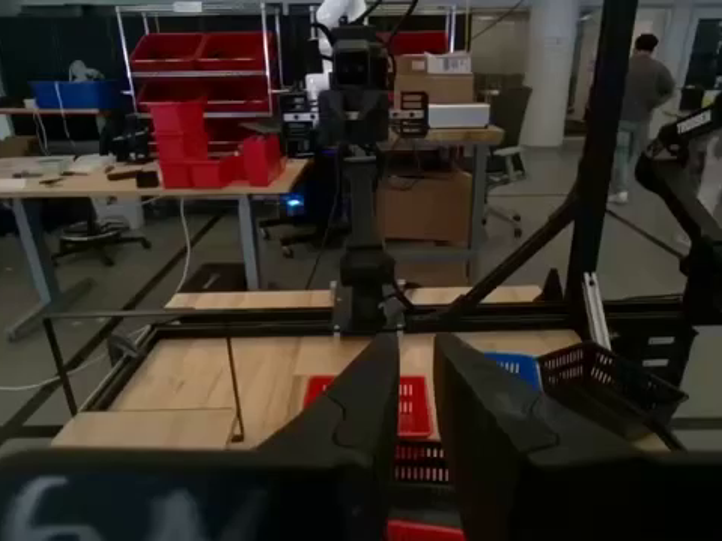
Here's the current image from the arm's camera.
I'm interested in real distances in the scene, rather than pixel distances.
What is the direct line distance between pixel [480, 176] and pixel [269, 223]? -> 1881 mm.
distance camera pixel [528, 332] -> 873 mm.
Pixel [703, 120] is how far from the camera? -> 773 mm.
